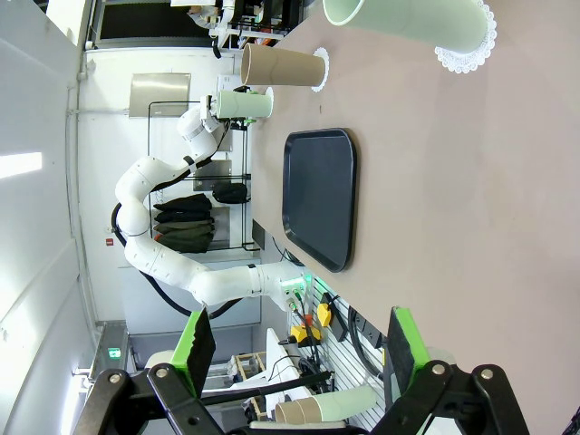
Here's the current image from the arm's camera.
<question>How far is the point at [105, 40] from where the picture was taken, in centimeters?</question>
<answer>Roughly 348.3 cm.</answer>
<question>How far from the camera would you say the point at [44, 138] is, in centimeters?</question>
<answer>Roughly 266.1 cm.</answer>
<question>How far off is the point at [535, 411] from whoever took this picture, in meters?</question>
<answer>Roughly 0.221 m.</answer>
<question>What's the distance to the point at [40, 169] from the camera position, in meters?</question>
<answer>Roughly 2.623 m.</answer>
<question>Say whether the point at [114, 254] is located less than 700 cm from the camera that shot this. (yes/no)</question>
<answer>Yes.</answer>
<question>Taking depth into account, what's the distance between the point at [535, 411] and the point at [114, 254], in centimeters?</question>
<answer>Roughly 475.6 cm.</answer>
